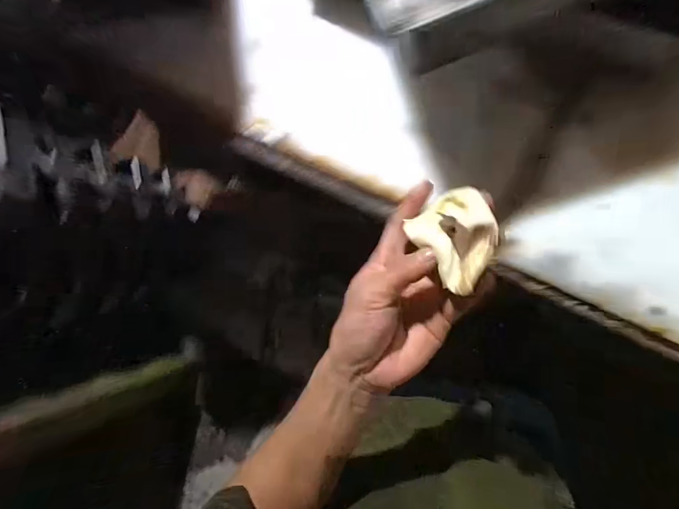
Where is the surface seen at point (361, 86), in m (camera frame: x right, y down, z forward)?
(0.031, -0.216, 0.497)

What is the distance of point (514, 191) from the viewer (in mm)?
417

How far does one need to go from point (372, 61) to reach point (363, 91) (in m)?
0.036

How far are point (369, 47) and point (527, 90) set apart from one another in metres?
0.203

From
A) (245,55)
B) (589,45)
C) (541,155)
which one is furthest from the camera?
(245,55)

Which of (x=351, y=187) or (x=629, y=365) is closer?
(x=351, y=187)

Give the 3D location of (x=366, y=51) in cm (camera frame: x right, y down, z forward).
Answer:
(3.7, -25.2, 48.1)

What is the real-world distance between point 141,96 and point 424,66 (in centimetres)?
38.5

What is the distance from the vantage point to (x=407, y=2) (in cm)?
33.7

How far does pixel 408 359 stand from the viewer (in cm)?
24.9

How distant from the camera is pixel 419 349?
0.249m

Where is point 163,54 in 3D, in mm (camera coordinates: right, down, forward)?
(-228, -263, 529)

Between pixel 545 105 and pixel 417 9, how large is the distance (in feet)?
0.530

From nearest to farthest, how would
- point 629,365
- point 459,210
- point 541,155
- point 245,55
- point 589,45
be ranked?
point 459,210, point 589,45, point 541,155, point 245,55, point 629,365

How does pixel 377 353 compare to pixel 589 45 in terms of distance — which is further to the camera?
pixel 589 45

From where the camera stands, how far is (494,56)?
390 mm

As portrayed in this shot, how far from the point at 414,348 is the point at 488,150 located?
279 mm

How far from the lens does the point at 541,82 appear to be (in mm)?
373

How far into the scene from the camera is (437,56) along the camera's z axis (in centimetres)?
35.3

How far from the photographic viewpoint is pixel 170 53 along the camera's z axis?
0.534 metres

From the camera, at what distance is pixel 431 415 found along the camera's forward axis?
45.0cm

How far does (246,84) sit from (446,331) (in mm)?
397
